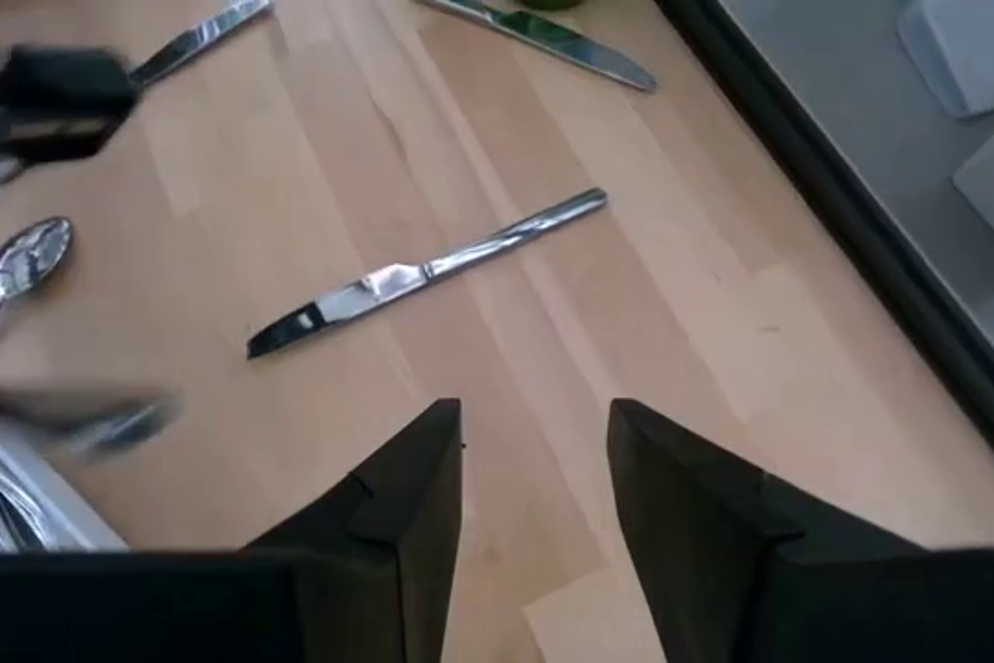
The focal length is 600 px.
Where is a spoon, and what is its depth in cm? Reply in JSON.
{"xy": [30, 256], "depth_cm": 36.6}
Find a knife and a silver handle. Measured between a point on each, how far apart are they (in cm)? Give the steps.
Knife: pixel (394, 282), depth ≈ 34.5 cm
Silver handle: pixel (589, 201), depth ≈ 35.1 cm
Offset across the image ≈ 12.3 cm
Depth offset = 35.1 − 34.5 = 0.6 cm
Distance = √(offset across the image² + depth offset²) = √(12.3² + 0.6²) = 12.3 cm
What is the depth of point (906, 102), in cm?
131.8
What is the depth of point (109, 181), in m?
0.384
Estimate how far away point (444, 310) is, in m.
0.340
